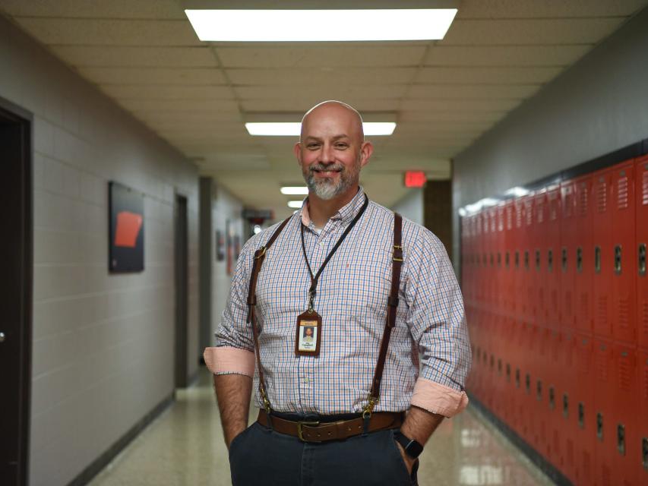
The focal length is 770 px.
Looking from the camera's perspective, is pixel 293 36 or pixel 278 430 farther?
pixel 293 36

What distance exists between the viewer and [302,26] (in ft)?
11.0

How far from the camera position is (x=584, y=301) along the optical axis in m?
3.90

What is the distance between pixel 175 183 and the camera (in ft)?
23.8

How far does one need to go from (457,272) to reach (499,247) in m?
2.23

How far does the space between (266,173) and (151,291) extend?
325 cm

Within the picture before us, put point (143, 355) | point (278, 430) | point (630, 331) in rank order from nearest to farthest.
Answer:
point (278, 430)
point (630, 331)
point (143, 355)

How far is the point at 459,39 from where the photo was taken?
12.1ft

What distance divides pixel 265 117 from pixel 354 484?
4179 mm

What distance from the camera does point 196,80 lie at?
4.52 metres

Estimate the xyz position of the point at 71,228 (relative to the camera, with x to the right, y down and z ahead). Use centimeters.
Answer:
(-136, -8, 415)

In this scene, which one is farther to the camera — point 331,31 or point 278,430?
point 331,31

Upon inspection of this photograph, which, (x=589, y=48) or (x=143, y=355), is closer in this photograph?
(x=589, y=48)

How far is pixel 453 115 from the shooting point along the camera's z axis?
5621mm

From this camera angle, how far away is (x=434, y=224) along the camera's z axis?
35.6ft

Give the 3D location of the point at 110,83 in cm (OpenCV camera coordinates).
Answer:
(-126, -95, 455)

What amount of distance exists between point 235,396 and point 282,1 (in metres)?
1.78

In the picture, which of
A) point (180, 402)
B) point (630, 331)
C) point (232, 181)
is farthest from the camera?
point (232, 181)

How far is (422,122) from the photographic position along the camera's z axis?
591cm

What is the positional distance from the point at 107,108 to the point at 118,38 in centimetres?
135

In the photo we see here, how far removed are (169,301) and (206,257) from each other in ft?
9.03

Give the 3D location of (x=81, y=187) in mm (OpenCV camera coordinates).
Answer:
(-1372, -312, 4346)

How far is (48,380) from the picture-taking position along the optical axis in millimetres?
3817
